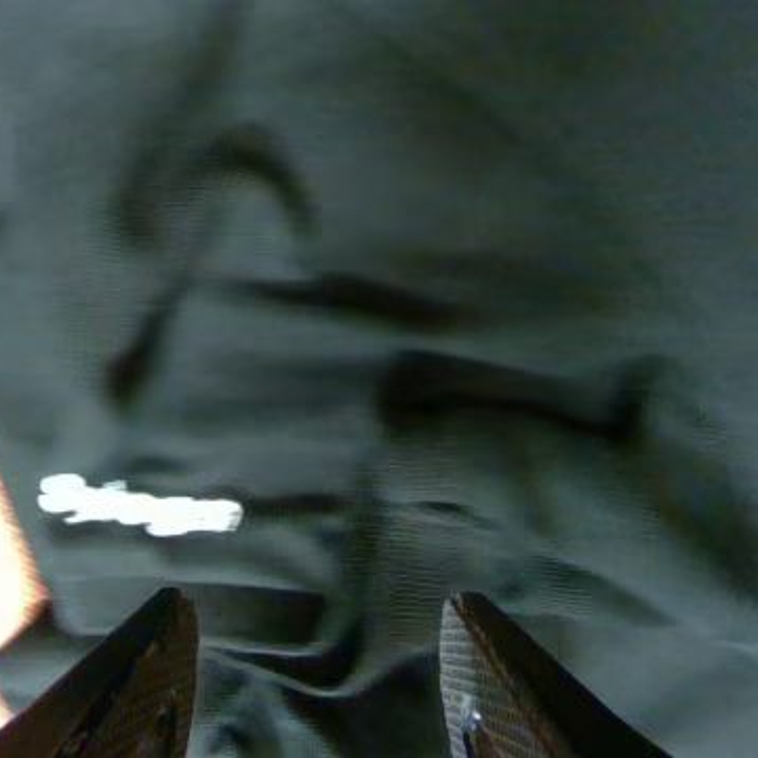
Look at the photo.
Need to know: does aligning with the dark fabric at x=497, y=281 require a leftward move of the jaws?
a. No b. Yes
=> a
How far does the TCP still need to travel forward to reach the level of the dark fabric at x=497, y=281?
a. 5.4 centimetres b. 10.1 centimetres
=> a
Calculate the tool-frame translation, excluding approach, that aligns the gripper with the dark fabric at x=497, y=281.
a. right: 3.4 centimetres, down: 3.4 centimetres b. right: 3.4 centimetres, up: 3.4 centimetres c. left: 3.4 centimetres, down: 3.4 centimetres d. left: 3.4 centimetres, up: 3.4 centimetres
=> b
